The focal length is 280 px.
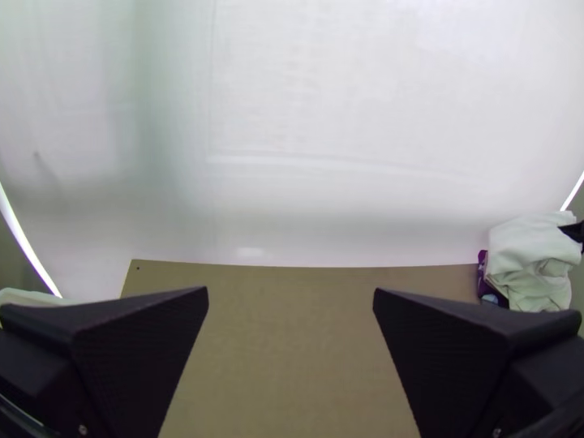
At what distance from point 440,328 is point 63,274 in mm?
935

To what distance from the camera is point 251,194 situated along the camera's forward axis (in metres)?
0.540

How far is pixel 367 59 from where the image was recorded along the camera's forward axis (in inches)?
15.21

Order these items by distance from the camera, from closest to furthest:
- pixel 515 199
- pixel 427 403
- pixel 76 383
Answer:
pixel 76 383, pixel 427 403, pixel 515 199

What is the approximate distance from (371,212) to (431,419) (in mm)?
573

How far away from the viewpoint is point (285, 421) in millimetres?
375

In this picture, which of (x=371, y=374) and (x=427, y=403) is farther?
(x=371, y=374)

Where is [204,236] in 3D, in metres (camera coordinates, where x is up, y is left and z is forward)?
(-0.038, 0.192, 0.597)

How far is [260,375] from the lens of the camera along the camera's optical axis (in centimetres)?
43.4

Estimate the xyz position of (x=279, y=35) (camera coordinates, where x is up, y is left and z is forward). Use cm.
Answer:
(27.2, 1.8, 35.0)

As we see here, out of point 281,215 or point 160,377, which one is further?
point 281,215

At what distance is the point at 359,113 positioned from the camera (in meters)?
0.452

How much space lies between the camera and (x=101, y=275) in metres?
0.643

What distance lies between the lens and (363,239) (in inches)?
26.18

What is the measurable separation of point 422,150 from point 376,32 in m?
0.258

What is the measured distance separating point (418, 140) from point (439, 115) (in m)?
0.069

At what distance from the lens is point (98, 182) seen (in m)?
0.464

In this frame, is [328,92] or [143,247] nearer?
[328,92]

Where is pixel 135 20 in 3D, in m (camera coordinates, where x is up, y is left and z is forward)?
(0.298, 0.233, 0.290)

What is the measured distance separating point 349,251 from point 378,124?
0.330 m

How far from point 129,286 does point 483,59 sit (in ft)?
2.821

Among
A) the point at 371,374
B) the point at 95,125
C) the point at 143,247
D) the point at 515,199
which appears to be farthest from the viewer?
the point at 515,199

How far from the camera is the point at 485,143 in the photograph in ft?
1.680
